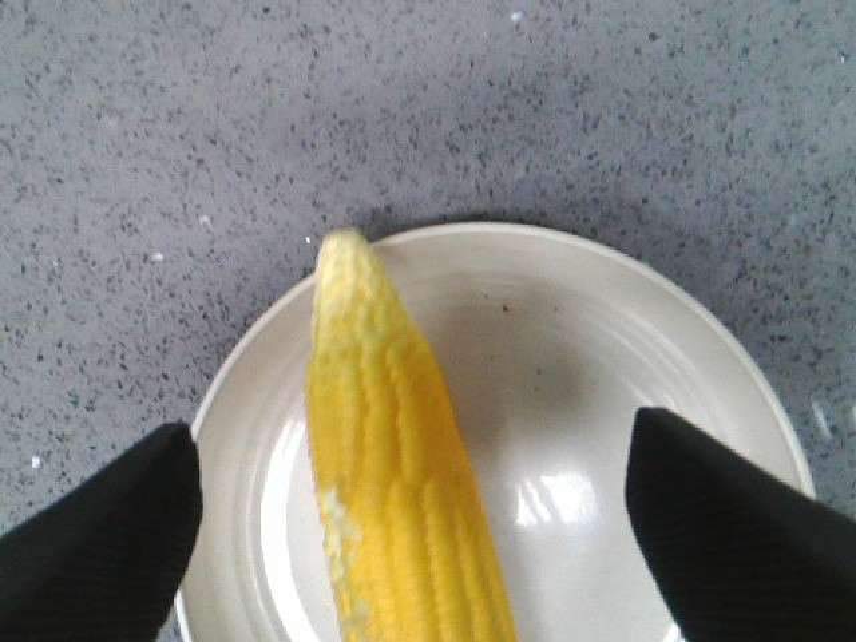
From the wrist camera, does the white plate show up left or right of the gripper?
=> right
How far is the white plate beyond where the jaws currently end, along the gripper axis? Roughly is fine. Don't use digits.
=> ten centimetres
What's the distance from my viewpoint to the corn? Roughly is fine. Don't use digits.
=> seventeen centimetres
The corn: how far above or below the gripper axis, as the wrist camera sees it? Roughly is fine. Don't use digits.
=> five centimetres down
